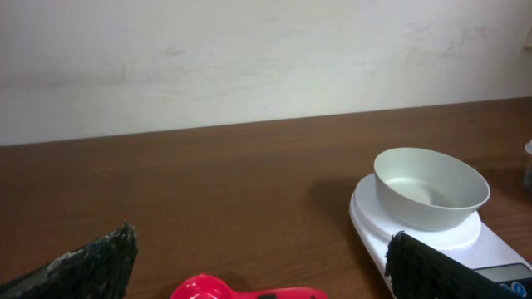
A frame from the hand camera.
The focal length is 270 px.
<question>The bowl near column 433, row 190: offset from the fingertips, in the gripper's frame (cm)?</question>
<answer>Right 21.9 centimeters; down 13.1 centimeters; forward 22.2 centimeters</answer>
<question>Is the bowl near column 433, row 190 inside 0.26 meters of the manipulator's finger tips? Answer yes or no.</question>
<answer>No</answer>
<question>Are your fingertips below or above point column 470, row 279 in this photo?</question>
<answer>Above</answer>
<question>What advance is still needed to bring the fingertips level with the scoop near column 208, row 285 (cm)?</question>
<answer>10.8 centimeters</answer>
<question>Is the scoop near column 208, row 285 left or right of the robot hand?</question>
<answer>Left</answer>
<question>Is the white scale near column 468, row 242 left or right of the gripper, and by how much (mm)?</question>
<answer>Right 220 millimeters</answer>
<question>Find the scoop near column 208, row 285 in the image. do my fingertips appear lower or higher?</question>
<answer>Higher</answer>
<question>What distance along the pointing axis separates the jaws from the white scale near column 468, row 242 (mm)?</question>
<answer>147 millimeters</answer>
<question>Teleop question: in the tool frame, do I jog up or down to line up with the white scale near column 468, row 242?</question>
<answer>Down</answer>
